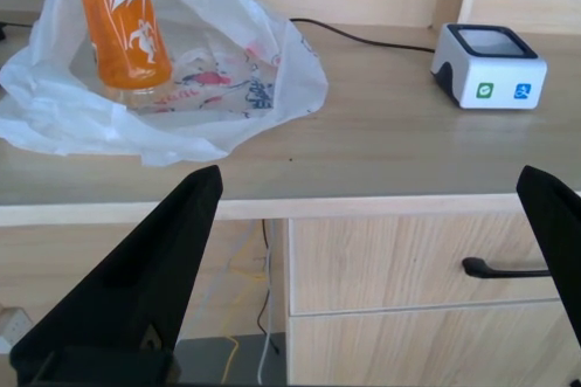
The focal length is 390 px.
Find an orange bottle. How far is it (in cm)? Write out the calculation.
Position in the image: (119, 14)
Opposite edges: (94, 44), (158, 30)
Span in the image = √((158 - 94)² + (44 - 30)²) = 66 px
Real span ≈ 6.0 cm
Distance = focal length · real span / span in the image = 390 · 6.0 / 66 = 35.5 cm
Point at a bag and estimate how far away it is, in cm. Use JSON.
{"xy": [249, 80], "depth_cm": 44.2}
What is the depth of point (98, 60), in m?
0.374
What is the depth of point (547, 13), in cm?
70.4
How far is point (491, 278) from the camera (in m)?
0.362
